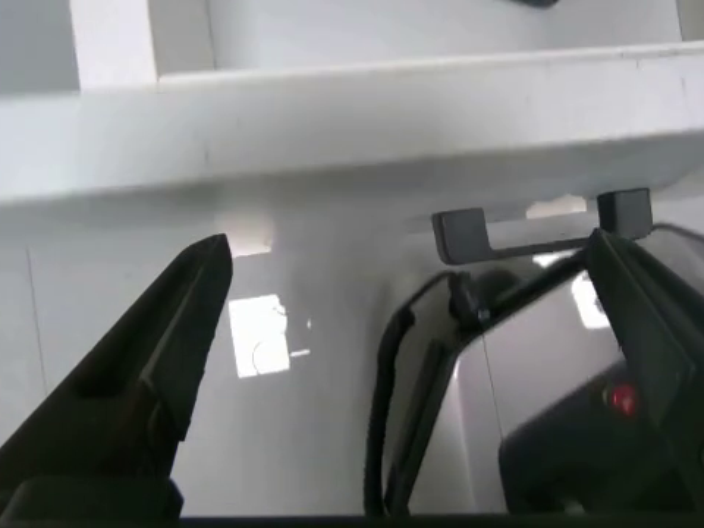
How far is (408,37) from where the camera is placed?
0.276 meters

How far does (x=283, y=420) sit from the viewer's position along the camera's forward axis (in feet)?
1.961

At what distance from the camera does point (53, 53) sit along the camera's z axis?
26.4cm

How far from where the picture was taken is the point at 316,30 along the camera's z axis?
269mm

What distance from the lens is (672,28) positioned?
0.294 m

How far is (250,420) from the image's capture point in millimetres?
597

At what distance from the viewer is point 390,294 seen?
0.278 metres

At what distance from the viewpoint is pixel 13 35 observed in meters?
0.245

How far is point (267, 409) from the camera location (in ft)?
1.951
